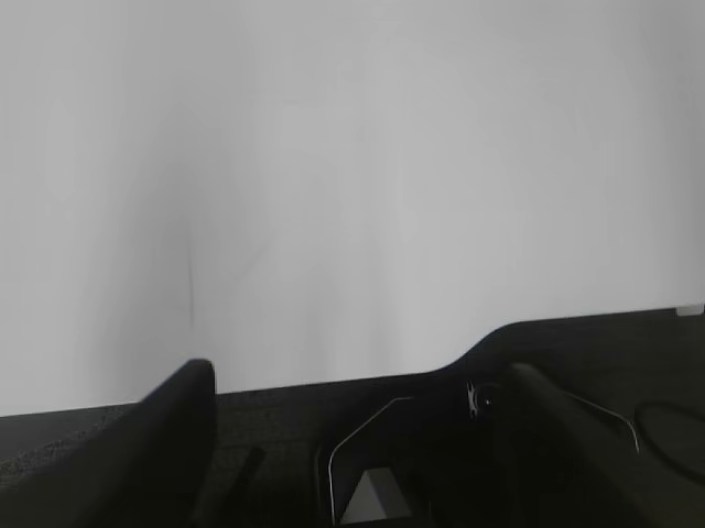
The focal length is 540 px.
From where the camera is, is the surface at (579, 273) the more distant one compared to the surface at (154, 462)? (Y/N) Y.
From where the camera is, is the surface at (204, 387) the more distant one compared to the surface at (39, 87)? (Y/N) N.
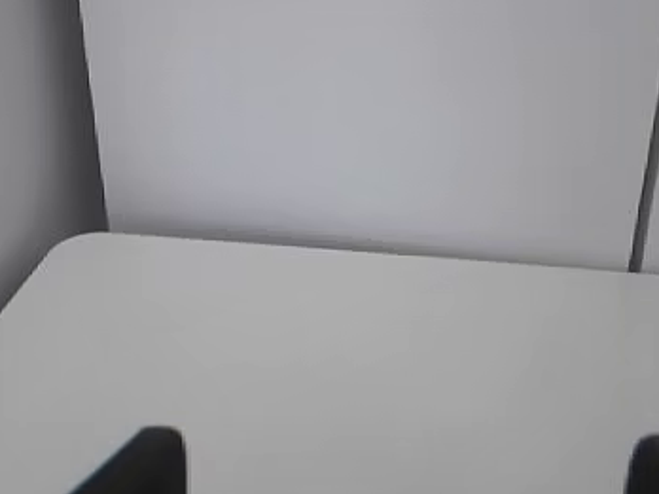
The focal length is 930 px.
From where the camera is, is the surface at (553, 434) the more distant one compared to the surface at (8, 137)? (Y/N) N.
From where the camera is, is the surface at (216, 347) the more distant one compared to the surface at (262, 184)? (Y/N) N.
